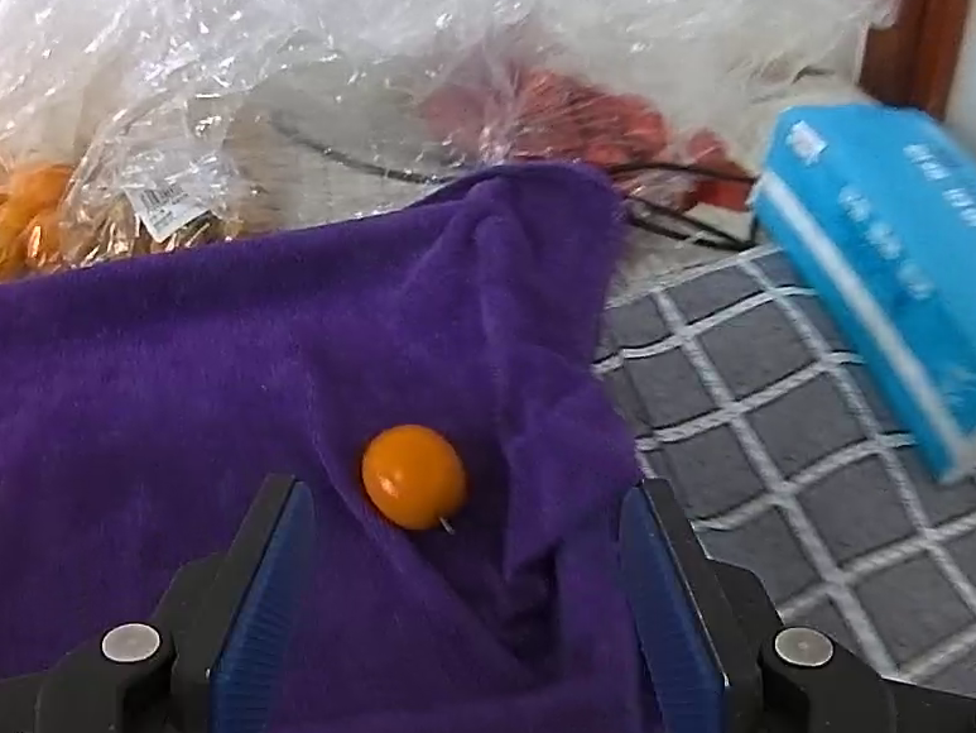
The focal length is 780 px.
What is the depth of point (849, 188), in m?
0.266
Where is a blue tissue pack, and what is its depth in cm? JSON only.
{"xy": [974, 324], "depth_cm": 21.5}
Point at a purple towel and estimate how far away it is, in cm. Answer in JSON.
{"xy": [105, 416], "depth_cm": 28.6}
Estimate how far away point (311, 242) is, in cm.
31.4
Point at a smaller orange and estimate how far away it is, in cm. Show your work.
Pixel: (413, 478)
Edges: (386, 431), (440, 521)
Apparent size = √((440 - 386)² + (521 - 431)²) = 105 px
Actual size ≈ 3.2 cm
Distance from the camera = focal length · actual size / apparent size = 780 · 3.2 / 105 = 23.8 cm
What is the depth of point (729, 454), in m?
0.259
